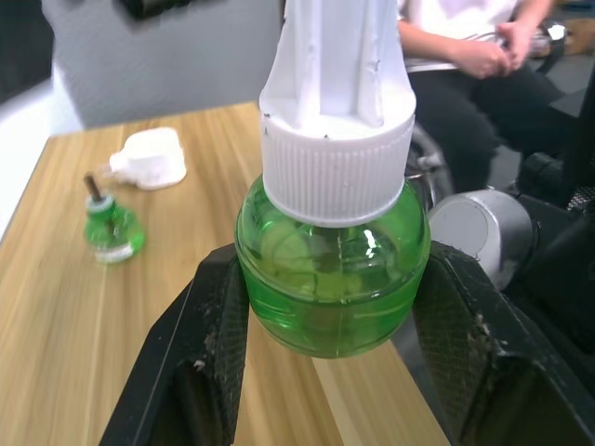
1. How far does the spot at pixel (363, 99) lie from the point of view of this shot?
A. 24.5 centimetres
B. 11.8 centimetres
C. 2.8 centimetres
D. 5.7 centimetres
D
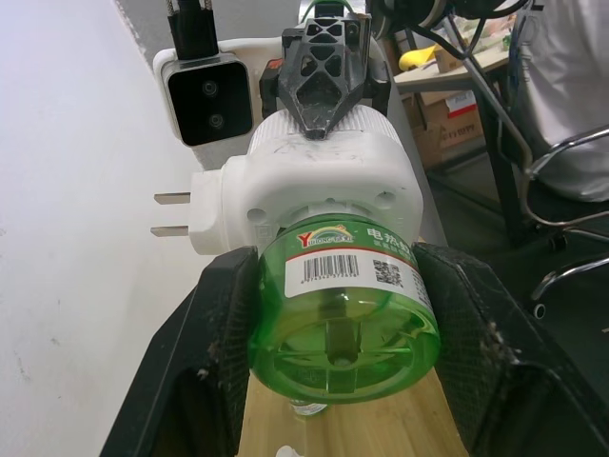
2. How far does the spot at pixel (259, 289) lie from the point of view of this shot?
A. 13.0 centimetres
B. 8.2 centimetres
B
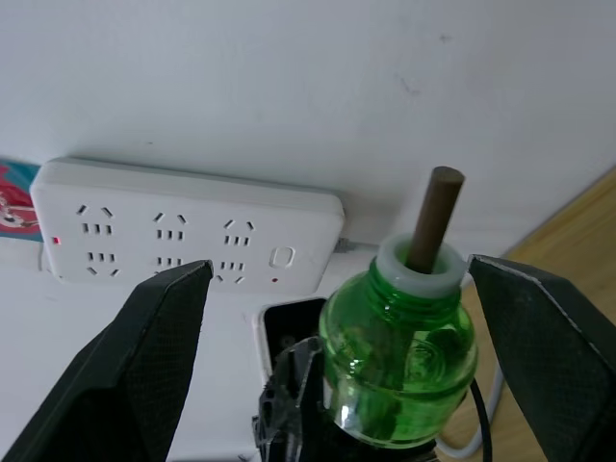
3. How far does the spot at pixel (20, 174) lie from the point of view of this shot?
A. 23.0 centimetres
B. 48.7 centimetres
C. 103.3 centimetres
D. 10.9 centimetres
A
